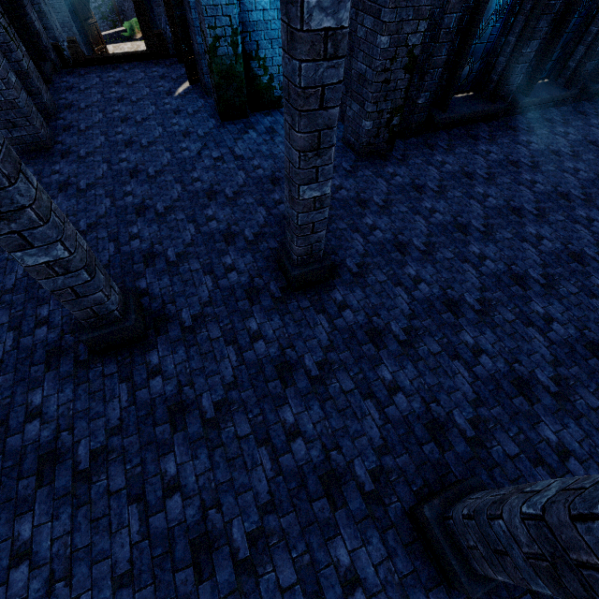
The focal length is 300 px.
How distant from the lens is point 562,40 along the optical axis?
8.52 meters

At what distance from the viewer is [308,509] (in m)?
3.33

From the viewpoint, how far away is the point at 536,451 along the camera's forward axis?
3723mm

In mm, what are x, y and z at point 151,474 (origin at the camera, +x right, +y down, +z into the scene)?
(-1734, 2040, 3500)

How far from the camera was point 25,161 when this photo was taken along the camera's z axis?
734 centimetres

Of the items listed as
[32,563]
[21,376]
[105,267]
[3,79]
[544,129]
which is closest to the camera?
[32,563]

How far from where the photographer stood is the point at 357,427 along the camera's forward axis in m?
3.85

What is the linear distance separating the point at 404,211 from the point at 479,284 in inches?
88.0

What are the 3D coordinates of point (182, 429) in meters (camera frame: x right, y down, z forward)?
(-1.48, 1.64, 3.79)

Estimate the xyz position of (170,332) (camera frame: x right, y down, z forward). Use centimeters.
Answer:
(-198, 51, 461)

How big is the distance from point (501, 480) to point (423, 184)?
6037mm

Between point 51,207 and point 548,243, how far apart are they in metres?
8.02

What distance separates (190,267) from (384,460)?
4.31 meters

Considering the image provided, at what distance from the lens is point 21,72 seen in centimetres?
776

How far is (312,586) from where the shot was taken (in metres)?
2.96

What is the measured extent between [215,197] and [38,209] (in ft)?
13.7

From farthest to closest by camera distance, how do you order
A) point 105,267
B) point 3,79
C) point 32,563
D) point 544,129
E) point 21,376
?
point 544,129 → point 3,79 → point 105,267 → point 21,376 → point 32,563

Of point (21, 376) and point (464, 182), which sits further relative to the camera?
point (464, 182)

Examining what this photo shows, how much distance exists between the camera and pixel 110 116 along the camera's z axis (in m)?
8.84

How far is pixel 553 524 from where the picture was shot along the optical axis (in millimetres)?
1673

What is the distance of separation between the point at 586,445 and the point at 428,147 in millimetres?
7395

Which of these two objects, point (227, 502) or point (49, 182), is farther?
point (49, 182)

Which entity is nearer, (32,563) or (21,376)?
(32,563)
